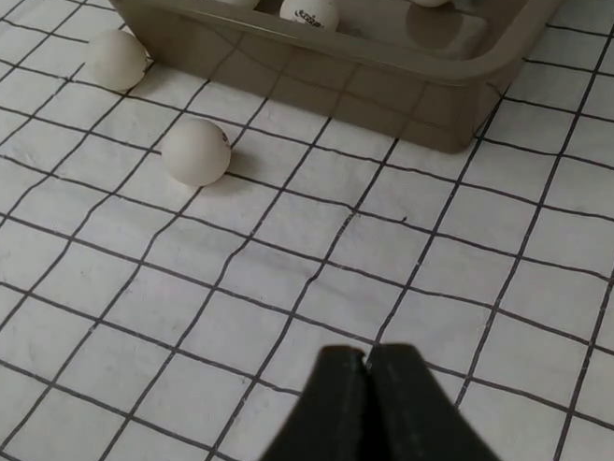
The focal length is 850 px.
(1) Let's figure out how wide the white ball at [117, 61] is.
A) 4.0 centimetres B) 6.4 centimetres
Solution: A
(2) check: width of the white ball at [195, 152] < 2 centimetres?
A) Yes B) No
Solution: B
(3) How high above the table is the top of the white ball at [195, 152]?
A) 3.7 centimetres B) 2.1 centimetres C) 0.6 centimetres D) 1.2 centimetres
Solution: A
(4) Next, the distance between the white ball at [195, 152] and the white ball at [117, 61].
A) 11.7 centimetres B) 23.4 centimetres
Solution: A
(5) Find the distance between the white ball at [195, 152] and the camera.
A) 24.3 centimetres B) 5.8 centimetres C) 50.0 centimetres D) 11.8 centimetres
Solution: C
